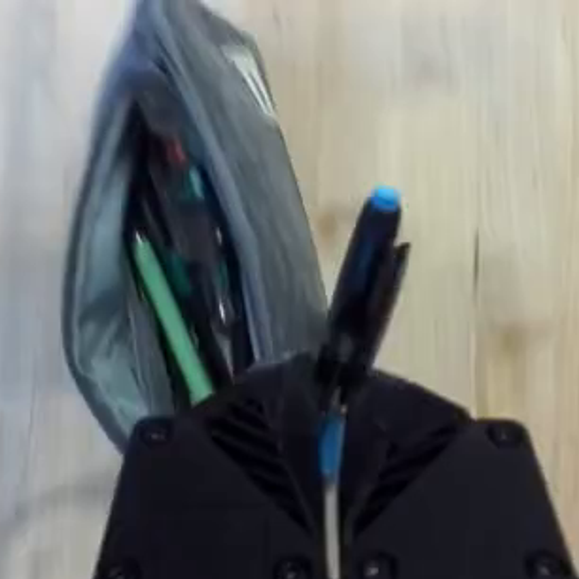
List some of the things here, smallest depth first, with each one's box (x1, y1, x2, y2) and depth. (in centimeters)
gray pencil case: [62, 0, 325, 448]; 27.2 cm
green pen: [132, 231, 214, 405]; 32.2 cm

